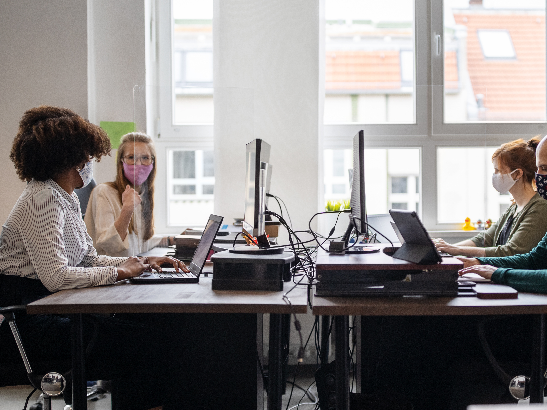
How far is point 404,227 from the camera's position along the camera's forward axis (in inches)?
76.7

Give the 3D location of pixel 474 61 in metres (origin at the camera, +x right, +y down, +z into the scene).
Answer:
(1.31, -0.93, 3.96)

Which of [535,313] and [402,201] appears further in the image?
[402,201]

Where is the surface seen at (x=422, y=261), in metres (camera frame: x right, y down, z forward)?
(0.44, 0.17, 1.81)

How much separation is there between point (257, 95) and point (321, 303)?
86.6 inches

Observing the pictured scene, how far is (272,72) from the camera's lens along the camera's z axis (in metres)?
3.72

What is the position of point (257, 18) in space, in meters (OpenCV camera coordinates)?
(-0.09, -1.10, 3.73)

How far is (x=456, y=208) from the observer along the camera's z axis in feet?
12.9

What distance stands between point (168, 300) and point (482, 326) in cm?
95

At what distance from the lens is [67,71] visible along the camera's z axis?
3763 mm

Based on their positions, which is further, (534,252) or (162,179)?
(162,179)

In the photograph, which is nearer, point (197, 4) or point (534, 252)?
point (534, 252)

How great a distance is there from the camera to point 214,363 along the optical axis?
2.50 metres

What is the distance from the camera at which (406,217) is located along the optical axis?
6.16ft

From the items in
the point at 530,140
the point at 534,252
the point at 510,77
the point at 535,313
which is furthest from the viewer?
the point at 510,77

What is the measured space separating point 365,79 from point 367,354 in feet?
6.64

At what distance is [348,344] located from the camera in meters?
1.85

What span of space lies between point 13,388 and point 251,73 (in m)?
2.27

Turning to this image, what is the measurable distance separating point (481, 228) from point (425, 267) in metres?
2.10

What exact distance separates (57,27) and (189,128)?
0.94 meters

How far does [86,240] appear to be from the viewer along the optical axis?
8.03ft

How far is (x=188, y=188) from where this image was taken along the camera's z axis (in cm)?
404

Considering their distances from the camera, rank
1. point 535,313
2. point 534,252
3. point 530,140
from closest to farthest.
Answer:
point 535,313 < point 534,252 < point 530,140
